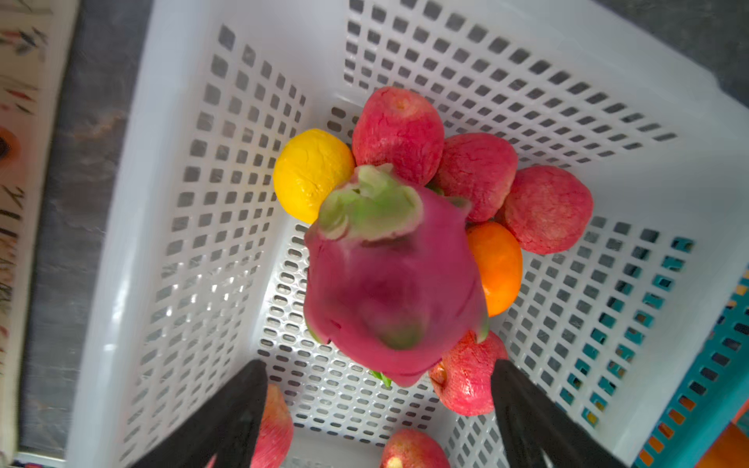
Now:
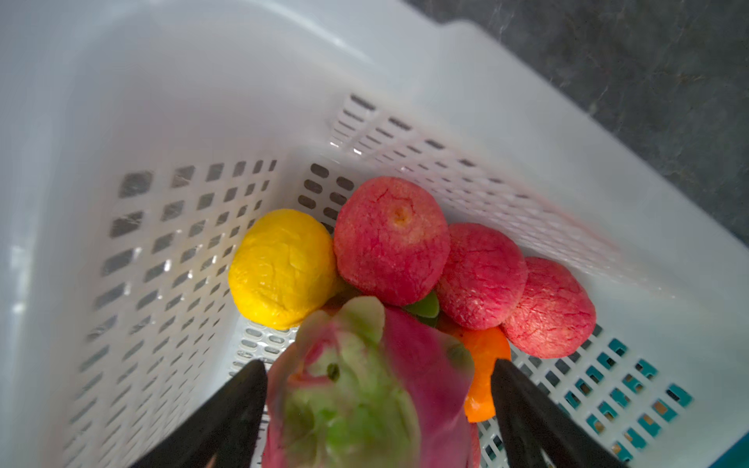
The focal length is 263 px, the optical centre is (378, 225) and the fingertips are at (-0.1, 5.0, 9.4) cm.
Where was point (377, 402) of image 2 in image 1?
[387, 191]
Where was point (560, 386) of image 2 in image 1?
[577, 284]
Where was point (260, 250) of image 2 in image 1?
[298, 150]
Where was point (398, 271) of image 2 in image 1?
[401, 139]
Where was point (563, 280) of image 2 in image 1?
[555, 171]
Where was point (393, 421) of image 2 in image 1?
[400, 196]
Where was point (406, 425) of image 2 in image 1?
[411, 201]
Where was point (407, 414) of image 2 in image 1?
[411, 195]
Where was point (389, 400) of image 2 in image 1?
[397, 190]
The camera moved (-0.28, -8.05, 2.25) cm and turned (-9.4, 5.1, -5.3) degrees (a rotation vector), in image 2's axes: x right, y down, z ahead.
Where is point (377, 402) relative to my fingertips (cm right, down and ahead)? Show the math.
In image 1: (387, 191)
Lens distortion: small
Without the rotation = (387, 191) rotated by (9.4, -5.1, 5.3) degrees = (369, 146)
Disparity in y = 146 - 402 = -256 px
Pixels from centre = 146 - 225 = -79 px
Depth = (focal length * move down - pixels from centre * move ahead) / disparity = (263 * (-8.05) - (-79) * 2.25) / (-256) = (-2117.15 - (-177.75)) / (-256) = -1939.4 / (-256) = 7.6 cm
Right of the camera ~ 0.0 cm
Down from the camera ~ 4.8 cm
From the fingertips = (right, down, depth) - fingertips = (0.0, 4.8, 7.6) - (-0.1, 5.0, 9.4) = (0.1, -0.2, -1.8) cm
Would closing now pinch that exact spot? maybe
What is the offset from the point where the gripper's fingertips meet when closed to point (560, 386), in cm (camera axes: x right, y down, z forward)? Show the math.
In image 1: (577, 284)
Lens distortion: small
Without the rotation = (577, 284) rotated by (9.4, -5.1, 5.3) degrees = (534, 253)
Disparity in y = 253 - 386 = -133 px
Pixels from centre = 253 - 225 = 28 px
Depth = (focal length * move down - pixels from centre * move ahead) / disparity = (263 * (-8.05) - 28 * 2.25) / (-133) = (-2117.15 - 63) / (-133) = -2180.15 / (-133) = 16.4 cm
Right of the camera ~ 11.3 cm
Down from the camera ~ 9.4 cm
From the fingertips = (right, down, depth) - fingertips = (11.3, 9.4, 16.4) - (-0.1, 5.0, 9.4) = (11.4, 4.4, 7.0) cm
Would closing now pinch that exact spot? no
